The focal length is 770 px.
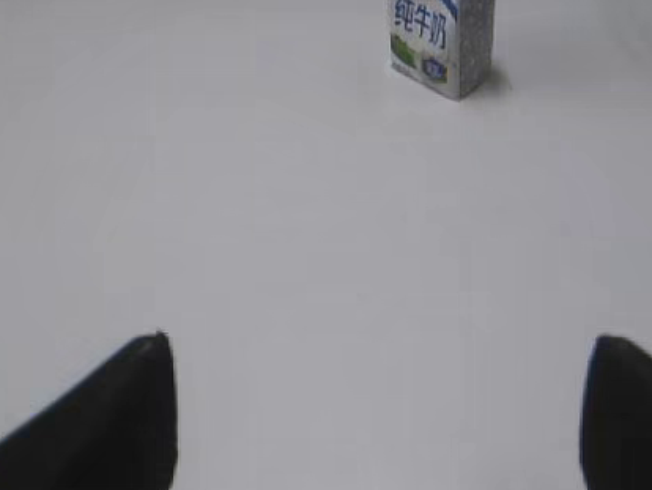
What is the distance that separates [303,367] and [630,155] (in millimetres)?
236

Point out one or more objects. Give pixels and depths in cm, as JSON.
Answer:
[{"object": "milk carton", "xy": [440, 5], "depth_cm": 46.7}]

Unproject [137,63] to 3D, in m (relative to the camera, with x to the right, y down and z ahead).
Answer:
(-0.139, -0.134, 0.573)

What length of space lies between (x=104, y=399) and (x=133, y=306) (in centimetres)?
34.2

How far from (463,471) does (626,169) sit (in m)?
0.212

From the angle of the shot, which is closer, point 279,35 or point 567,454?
point 567,454

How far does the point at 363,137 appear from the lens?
0.496 m

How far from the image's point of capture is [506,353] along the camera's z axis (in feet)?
1.266

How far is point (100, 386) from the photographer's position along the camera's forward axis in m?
0.102

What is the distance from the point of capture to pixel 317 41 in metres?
0.567

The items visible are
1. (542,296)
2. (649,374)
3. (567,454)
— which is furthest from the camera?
(542,296)

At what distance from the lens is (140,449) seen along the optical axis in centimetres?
10.8

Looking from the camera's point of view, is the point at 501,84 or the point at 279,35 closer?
the point at 501,84

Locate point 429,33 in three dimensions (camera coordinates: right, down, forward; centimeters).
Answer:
(6.6, -13.6, 48.8)

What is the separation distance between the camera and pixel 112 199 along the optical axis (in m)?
0.485

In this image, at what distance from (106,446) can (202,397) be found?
11.86 inches

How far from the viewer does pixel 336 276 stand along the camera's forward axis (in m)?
0.428

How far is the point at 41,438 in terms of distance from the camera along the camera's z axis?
0.090 metres
